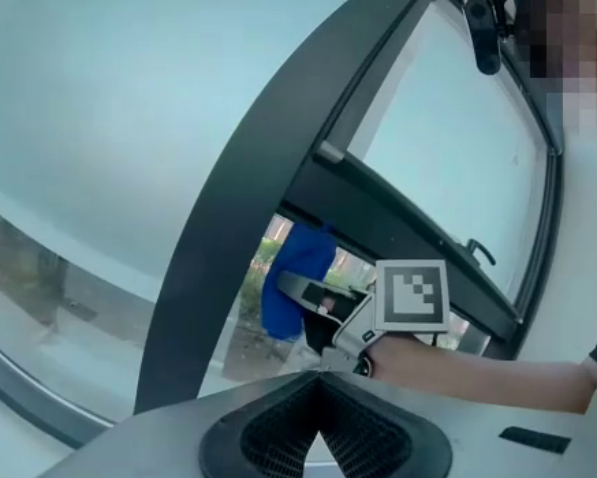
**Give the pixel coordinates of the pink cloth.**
Not in view

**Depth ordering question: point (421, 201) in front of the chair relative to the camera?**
Not in this picture

**Where in the image do you see a blue cloth, and how far from the camera (in centimetres)?**
(303, 249), 26 centimeters

**I want to know how far point (455, 129) is from the camera. (in centimetres) A rough figure will do.**
41

**In three-dimensional space, how far apart are point (241, 353) and point (357, 336) (centimetres)? A rough figure will do.**
30

